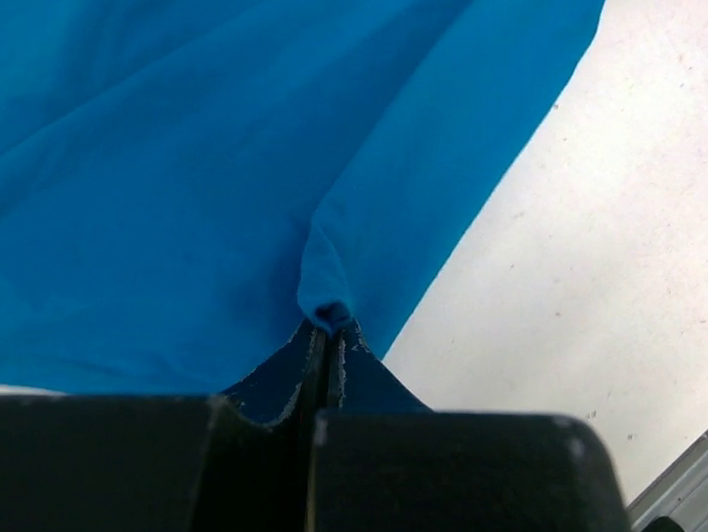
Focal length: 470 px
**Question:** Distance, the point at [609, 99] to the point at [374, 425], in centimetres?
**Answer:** About 36 cm.

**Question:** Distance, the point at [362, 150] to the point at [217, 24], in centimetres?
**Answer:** About 11 cm.

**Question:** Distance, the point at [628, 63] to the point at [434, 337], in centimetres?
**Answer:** About 23 cm.

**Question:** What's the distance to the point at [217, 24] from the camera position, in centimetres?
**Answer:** It's about 26 cm away.

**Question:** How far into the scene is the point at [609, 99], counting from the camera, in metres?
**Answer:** About 0.32 m from the camera.

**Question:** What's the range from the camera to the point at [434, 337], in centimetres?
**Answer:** Its depth is about 32 cm.

